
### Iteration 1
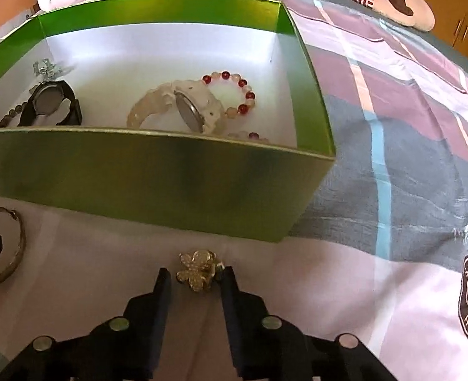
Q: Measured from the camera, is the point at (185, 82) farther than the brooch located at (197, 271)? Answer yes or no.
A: Yes.
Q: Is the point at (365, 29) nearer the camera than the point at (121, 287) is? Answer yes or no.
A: No.
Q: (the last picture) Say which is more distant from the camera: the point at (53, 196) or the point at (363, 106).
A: The point at (363, 106).

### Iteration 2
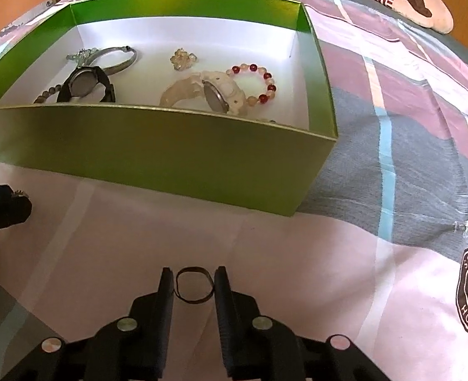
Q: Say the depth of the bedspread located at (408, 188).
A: 18.2 centimetres.
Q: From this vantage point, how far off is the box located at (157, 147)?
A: 12.2 centimetres.
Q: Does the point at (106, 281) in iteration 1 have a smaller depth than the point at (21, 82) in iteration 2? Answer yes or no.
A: Yes.
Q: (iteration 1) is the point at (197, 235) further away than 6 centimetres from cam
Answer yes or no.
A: Yes.
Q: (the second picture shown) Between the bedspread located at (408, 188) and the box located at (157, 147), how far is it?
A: 19.7 centimetres.
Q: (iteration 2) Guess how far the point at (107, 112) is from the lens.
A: 10.3 centimetres.
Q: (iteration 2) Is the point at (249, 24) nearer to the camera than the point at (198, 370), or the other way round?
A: The point at (198, 370).
